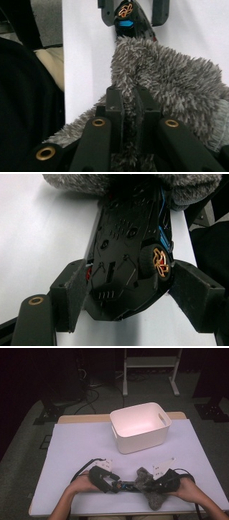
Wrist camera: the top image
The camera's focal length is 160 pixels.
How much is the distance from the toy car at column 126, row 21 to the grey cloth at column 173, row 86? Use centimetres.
8.5 cm
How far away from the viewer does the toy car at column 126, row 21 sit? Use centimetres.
15.9 cm
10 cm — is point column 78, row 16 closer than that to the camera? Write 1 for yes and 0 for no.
0
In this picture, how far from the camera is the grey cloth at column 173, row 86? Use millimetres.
115 mm
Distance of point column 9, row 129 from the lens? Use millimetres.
215 mm
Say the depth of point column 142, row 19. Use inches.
6.5 in
